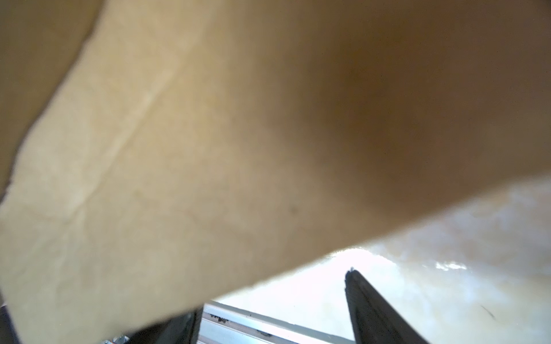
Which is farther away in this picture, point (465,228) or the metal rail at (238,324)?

the metal rail at (238,324)

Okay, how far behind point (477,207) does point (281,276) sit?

6.7 cm

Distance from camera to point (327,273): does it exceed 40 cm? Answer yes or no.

no

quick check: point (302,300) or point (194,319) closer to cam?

point (194,319)

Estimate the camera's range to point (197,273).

18.8 cm

